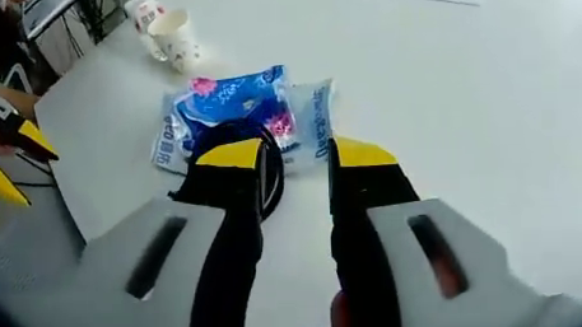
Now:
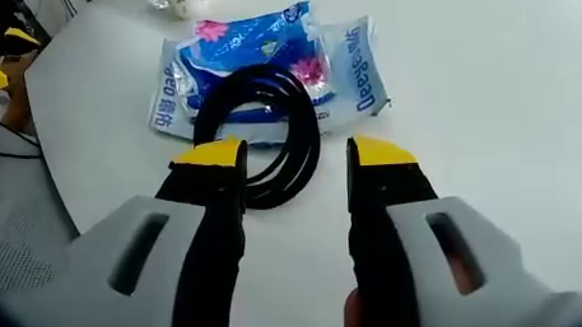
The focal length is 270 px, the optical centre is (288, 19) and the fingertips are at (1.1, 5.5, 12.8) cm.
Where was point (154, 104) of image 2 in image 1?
[156, 145]
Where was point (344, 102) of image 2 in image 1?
[306, 150]
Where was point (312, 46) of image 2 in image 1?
[282, 105]
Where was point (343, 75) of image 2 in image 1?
[306, 129]
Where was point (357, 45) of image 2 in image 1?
[320, 103]
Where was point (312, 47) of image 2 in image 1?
[282, 106]
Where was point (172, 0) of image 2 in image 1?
[171, 57]
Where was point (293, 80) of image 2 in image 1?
[266, 132]
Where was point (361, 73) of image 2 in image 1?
[320, 127]
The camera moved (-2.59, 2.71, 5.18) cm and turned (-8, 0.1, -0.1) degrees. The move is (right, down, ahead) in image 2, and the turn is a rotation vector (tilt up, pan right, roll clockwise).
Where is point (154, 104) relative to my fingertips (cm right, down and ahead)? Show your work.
Match in image 1: (156, 145)
Lens distortion: too large to triangulate
Depth by eye ≈ 21.8 cm
Right of the camera ≈ -12.4 cm
Down from the camera ≈ 7.9 cm
Offset = (right, down, depth) − fingertips = (-12.4, 7.9, 21.8) − (1.1, 5.5, 12.8) = (-13.5, 2.4, 9.0) cm
Is that point where the fingertips would close? no
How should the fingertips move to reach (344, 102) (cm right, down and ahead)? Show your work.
Match in image 1: (306, 150)
Lens distortion: large, but it mostly cancels out here
Corrected for the turn = (306, 150) rotated by (8, -0.1, 0.1) degrees = (304, 106)
Parallax in x = 304 − 344 = -40 px
Pixels from centre = 304 − 288 = 16 px
Depth = (focal length × move right − pixels from centre × move ahead) / parallax = (270 × (-2.59) − 16 × 5.18) / (-40) = (-699.3 − 82.88) / (-40) = -782.18 / (-40) = 19.6 cm
Right of the camera ≈ 4.2 cm
Down from the camera ≈ 6.3 cm
Offset = (right, down, depth) − fingertips = (4.2, 6.3, 19.6) − (1.1, 5.5, 12.8) = (3.1, 0.8, 6.8) cm
Is that point where the fingertips would close? no
